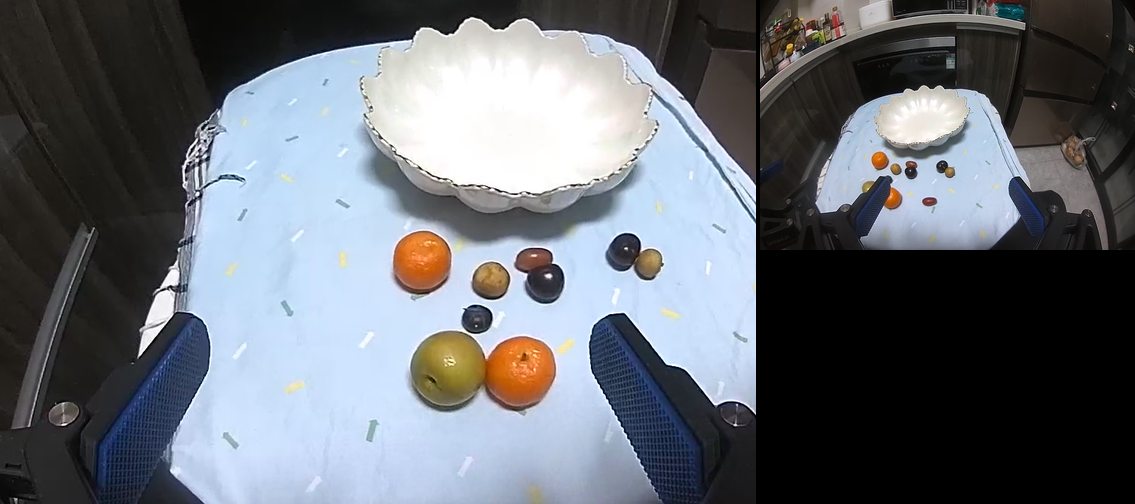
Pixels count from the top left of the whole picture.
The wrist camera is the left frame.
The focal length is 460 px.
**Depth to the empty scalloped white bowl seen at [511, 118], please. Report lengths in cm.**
48.3 centimetres

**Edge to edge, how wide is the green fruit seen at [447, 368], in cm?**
4.7 centimetres

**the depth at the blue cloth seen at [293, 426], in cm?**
27.4 centimetres

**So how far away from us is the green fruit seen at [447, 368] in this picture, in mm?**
261 millimetres

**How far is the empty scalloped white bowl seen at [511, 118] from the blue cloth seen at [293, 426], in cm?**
36.7 centimetres

